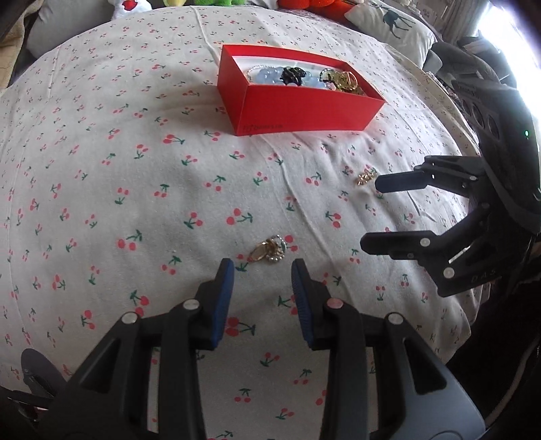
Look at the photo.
So how far away from us is the surface at (262, 363) in this picture (cm)?
Answer: 10.3 centimetres.
Which is closest to the camera between the cherry-print bedsheet near (136, 169) and the small gold ornament near (366, 177)?
Answer: The cherry-print bedsheet.
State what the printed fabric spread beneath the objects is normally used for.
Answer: It is normally used to cover a mattress so someone can sleep on it.
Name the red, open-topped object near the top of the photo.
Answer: A box
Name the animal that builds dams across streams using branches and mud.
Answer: The beaver
What is the distance between the camera and the surface at (237, 181) (cm)?
Answer: 15.5 centimetres.
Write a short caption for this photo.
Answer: Robot grippers over small trinkets on a bed
Say how far the surface at (406, 280) is from the small gold ornament near (366, 177). Report lengths in cm.
Answer: 11.3 centimetres.
